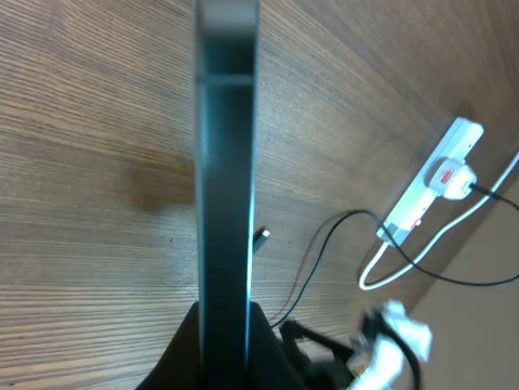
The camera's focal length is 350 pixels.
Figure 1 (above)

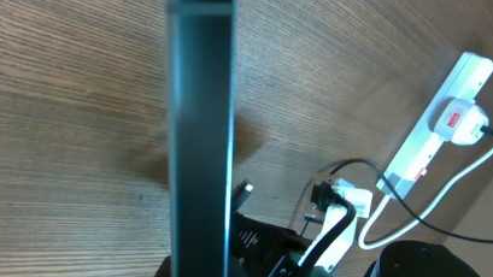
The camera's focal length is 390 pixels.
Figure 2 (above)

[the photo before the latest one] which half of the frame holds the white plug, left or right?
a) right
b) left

a

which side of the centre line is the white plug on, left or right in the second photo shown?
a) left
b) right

b

